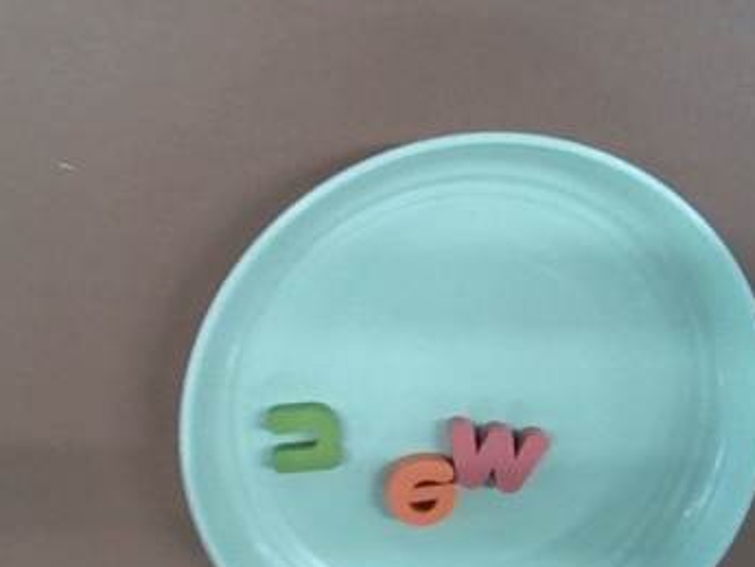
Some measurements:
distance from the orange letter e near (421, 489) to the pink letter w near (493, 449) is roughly 1.2 in
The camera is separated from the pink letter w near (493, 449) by 11.8 in.
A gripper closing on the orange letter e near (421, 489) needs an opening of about 1.0 in.
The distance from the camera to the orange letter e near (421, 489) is 11.9 in.
